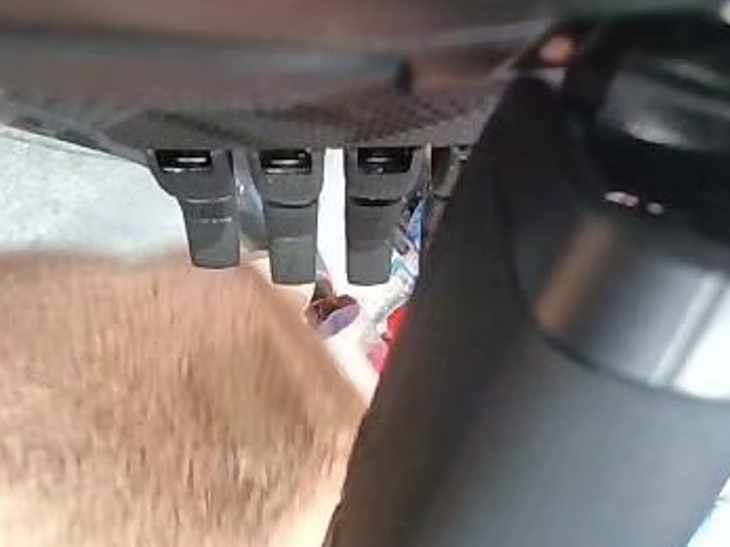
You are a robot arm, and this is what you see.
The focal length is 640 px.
Operator: Estimate how far from the lens the spot at pixel (175, 97) is.
Robot: 6.8cm
Operator: Tell me the distance between the camera and the spot at pixel (346, 455).
Robot: 14.1cm
Operator: In this picture, how far from the camera is the spot at pixel (537, 533)?
Robot: 6.2cm
Operator: Would the spot at pixel (318, 74) be farther from the viewpoint than the spot at pixel (440, 198)?
Robot: no
Operator: Estimate the distance between the camera and the spot at pixel (564, 207).
Robot: 5.2cm
Operator: What's the spatial distance between the spot at pixel (537, 533) and the spot at pixel (318, 74)?
Robot: 4.9cm
